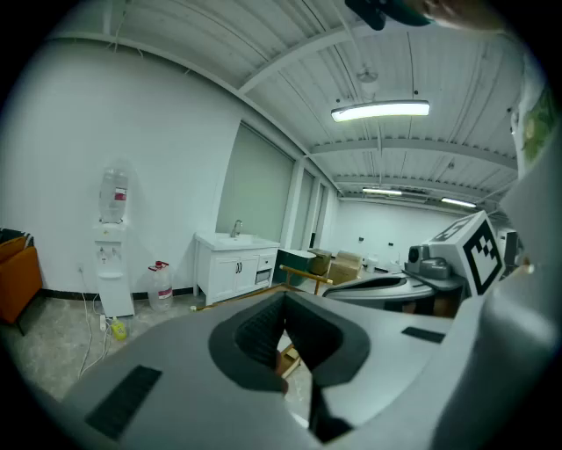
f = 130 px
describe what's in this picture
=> a fisheye view from a gripper in a white-walled room, with a water dispenser, a white sink cabinet, an orange seat at the left edge, a box with a black and white marker on the right, and lights on a ridged white ceiling.
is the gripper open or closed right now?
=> it's open, with a gap between the dark fingers.
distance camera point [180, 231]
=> I'd estimate 4.2 ft.
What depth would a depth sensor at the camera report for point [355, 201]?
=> Point [355, 201] sits about 14.8 ft away.
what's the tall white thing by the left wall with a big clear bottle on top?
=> a water dispenser
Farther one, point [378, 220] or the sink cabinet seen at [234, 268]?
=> Point [378, 220] is farther.
